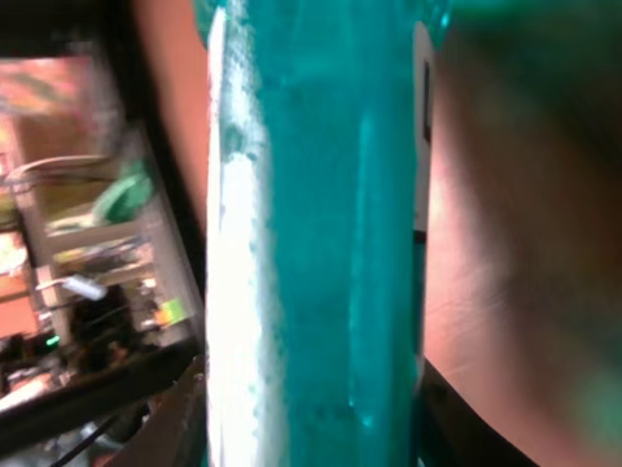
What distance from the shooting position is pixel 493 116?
0.306 feet

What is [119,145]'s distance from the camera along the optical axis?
0.849ft

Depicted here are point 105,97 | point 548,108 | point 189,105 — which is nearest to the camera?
point 548,108

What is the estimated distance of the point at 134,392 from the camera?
224mm

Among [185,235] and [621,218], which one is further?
[185,235]

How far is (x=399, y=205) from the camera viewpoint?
63 mm

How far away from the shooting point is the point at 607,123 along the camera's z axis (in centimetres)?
7.7

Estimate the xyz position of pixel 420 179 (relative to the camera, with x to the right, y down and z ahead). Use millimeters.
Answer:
(17, -8, 66)

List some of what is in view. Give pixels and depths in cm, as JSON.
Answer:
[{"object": "teal bottle", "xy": [325, 234], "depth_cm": 6.0}]

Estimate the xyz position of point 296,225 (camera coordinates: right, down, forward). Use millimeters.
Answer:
(-2, -1, 61)

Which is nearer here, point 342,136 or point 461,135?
point 342,136

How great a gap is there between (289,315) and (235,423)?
1.8 centimetres

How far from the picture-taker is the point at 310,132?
6.1 centimetres

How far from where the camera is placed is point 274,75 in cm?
6.1

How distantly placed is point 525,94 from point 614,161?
21 mm

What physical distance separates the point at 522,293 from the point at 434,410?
42 millimetres

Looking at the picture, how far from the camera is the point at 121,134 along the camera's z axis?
251 mm

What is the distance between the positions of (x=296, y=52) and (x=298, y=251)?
29mm
